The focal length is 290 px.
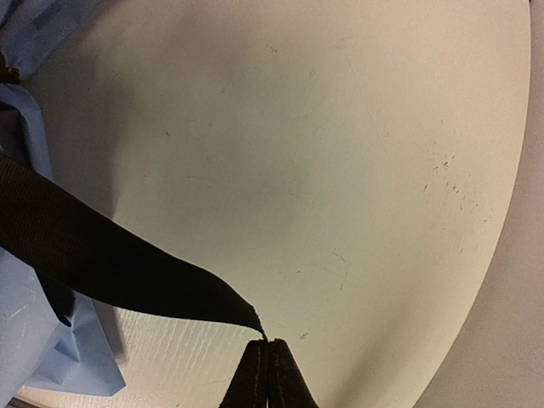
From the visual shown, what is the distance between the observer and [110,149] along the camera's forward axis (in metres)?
0.137

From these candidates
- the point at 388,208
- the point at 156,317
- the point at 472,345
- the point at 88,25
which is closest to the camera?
the point at 88,25

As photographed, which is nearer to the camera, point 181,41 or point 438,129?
point 181,41

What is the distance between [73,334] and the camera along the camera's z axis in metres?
0.106

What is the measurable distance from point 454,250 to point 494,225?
0.278 ft

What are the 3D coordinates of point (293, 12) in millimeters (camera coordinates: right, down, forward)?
(17, -120, 156)

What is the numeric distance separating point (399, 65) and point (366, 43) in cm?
3.3

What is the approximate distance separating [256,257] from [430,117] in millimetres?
174

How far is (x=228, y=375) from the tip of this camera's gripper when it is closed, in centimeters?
11.4

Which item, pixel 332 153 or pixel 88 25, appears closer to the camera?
pixel 88 25

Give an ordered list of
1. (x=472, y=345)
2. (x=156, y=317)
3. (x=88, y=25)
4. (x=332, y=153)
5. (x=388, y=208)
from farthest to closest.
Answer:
(x=472, y=345) > (x=388, y=208) > (x=332, y=153) > (x=156, y=317) > (x=88, y=25)

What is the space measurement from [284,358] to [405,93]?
0.198m

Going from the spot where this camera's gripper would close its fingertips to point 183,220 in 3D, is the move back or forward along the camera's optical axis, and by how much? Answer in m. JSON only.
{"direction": "forward", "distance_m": 0.062}

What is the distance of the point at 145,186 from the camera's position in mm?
146

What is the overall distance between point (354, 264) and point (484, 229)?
0.185 m

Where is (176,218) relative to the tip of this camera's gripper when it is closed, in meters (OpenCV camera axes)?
(-0.051, -0.043, 0.060)

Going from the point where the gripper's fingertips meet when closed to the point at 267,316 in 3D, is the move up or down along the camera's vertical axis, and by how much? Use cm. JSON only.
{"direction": "down", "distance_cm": 2.2}

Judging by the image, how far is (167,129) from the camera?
0.145m

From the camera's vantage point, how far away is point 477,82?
0.223 meters

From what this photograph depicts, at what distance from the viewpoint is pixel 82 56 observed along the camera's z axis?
4.82 inches

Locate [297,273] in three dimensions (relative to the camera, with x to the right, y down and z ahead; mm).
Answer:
(21, 44, 184)

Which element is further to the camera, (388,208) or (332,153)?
(388,208)

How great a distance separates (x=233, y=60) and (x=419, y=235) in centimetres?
19.1

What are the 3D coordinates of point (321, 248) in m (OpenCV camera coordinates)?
(0.036, 0.029, 0.187)

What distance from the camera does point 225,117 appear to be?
6.07 inches

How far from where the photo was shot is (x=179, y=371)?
168 mm

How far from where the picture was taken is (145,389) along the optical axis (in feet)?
0.533
